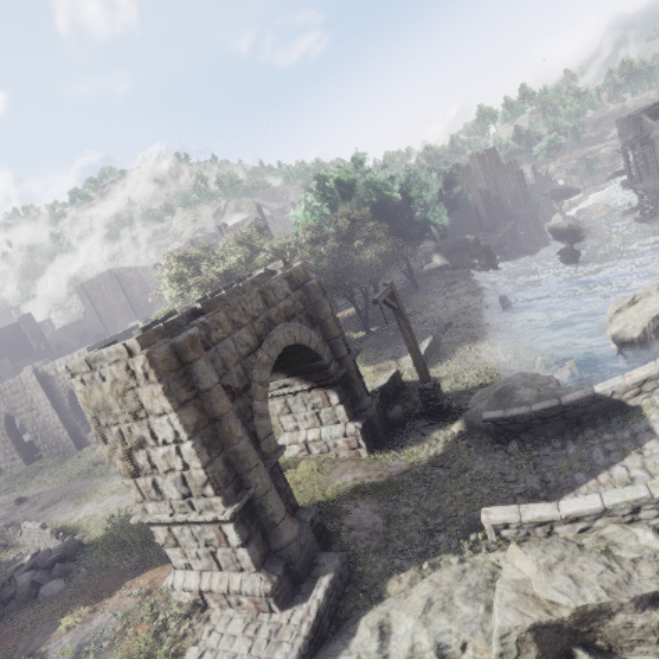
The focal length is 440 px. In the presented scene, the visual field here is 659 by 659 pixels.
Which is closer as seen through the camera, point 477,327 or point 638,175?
point 477,327

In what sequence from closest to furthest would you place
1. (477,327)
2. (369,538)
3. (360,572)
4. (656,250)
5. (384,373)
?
(360,572)
(369,538)
(384,373)
(477,327)
(656,250)

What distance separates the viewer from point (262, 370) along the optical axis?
10.4m

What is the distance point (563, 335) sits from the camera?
22.0 m

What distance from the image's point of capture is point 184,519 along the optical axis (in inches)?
351

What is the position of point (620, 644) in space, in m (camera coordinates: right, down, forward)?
(4.31, 4.69, 7.01)

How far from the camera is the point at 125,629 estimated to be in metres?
9.71

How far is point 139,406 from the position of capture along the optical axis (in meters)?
8.42

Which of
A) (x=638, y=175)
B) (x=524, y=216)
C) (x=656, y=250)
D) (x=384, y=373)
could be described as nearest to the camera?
(x=384, y=373)

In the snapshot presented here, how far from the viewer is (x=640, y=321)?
55.2 feet

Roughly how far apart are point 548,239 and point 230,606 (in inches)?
2192

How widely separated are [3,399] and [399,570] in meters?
29.6

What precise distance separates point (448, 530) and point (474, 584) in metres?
1.58

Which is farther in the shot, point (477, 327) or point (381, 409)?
point (477, 327)

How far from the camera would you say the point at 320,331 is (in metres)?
13.5

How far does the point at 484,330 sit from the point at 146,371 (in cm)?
2031

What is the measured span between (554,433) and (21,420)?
102ft

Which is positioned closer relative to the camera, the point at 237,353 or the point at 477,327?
the point at 237,353

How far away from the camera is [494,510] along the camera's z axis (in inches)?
354

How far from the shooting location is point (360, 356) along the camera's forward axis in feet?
80.0

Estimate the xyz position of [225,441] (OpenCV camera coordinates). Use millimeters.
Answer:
(-2105, 2248, 8864)

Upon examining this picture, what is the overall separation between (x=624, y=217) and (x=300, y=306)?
50.4 metres

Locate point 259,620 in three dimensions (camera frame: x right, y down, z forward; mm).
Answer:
(-1414, 5756, 8816)
